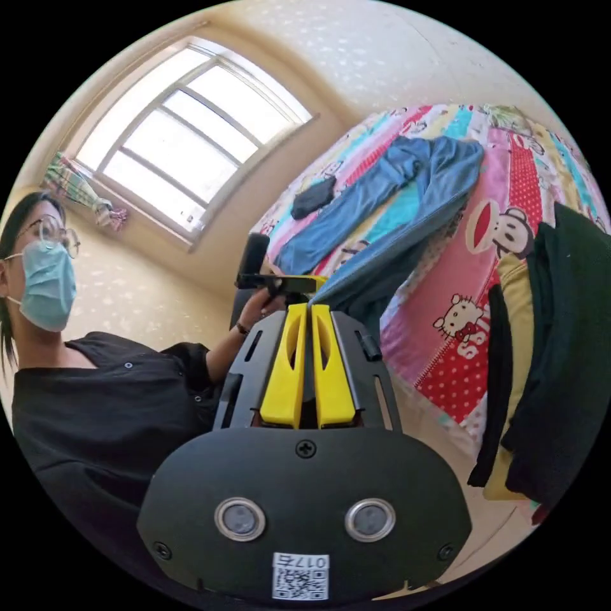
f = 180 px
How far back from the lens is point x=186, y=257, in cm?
140.0 cm.
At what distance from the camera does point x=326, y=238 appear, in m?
0.549 m.
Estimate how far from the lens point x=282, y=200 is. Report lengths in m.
1.047 m.
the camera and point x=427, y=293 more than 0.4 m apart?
No.
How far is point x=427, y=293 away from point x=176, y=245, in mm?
1813 mm.
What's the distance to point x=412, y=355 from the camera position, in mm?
274 mm.
